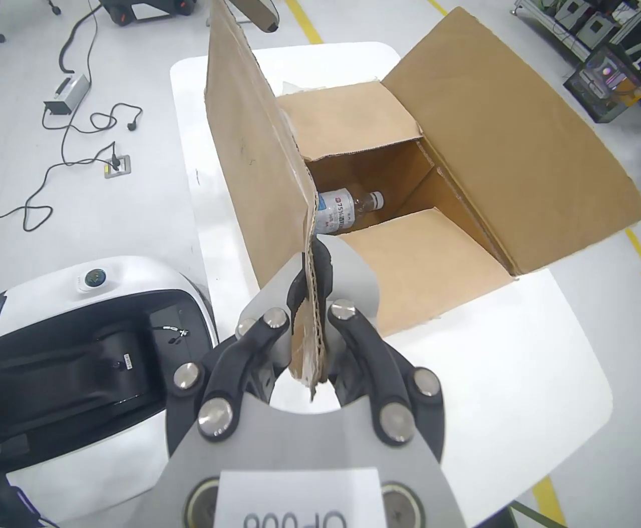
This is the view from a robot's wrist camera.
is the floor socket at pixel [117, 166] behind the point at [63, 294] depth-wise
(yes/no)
Yes.
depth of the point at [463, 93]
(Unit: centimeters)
About 24.8 cm.
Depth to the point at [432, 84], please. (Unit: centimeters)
About 27.4 cm.
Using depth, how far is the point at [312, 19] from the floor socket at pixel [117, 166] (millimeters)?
About 1717 mm.
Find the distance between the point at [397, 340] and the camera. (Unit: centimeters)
About 35.0 cm.
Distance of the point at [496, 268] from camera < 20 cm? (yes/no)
No.
